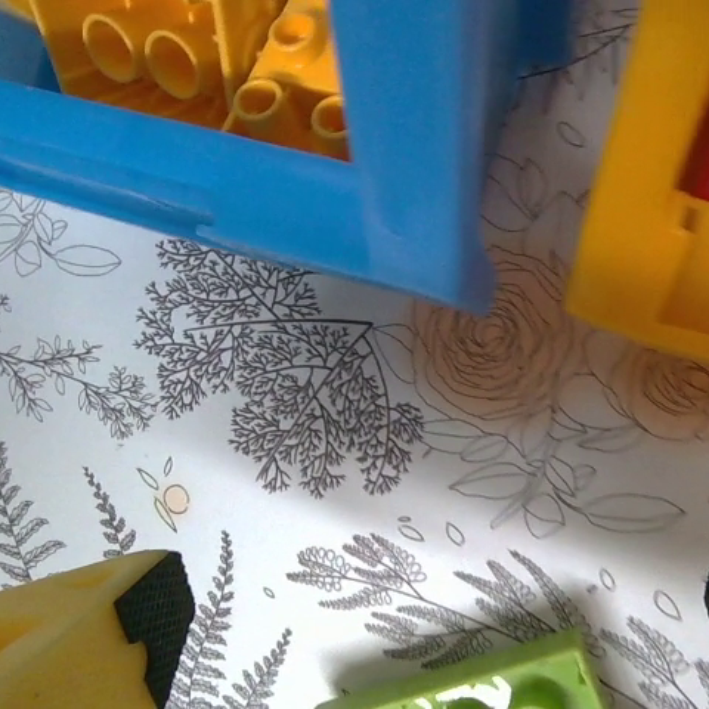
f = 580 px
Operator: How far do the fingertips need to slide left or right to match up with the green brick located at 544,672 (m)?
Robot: 0.02 m right
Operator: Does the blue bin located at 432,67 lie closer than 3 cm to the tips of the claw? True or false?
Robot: False
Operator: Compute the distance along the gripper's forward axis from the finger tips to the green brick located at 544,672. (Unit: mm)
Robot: 7 mm
